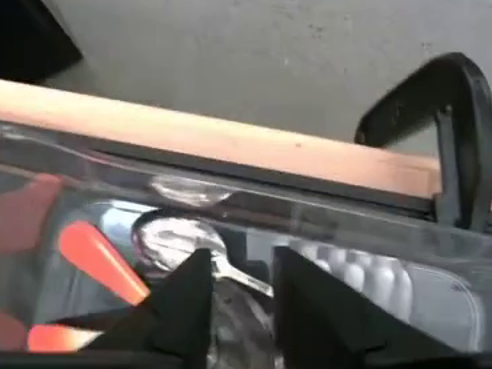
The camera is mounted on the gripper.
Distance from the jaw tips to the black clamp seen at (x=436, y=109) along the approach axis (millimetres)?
122 millimetres
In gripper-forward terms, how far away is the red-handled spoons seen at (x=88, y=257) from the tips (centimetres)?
10.7 centimetres
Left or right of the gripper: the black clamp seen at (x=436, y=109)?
right
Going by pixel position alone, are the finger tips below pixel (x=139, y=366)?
no
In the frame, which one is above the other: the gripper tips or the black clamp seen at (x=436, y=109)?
the black clamp seen at (x=436, y=109)
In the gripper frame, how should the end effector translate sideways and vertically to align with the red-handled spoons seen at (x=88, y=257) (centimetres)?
left: 6.8 centimetres, down: 5.7 centimetres
